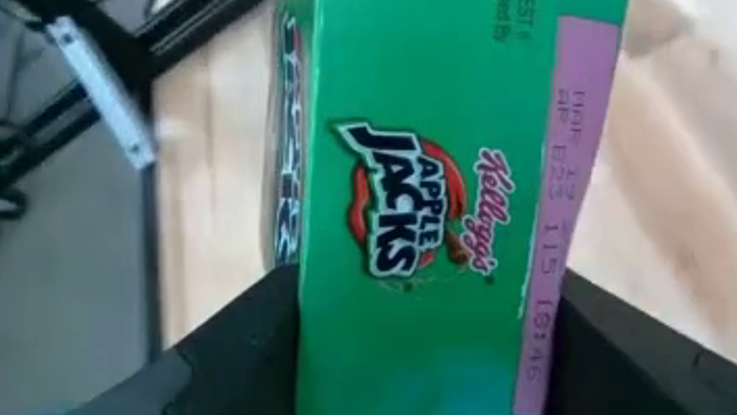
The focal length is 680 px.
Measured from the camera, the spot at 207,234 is 52.6 cm away.
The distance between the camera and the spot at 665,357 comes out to 7.4 cm.
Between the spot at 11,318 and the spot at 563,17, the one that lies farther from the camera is the spot at 11,318.
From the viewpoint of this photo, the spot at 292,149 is 10.3 cm away.
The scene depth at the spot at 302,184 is 9.1 cm.
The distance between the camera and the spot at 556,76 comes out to 8.9 cm.
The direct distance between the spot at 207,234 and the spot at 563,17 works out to 46.6 cm.
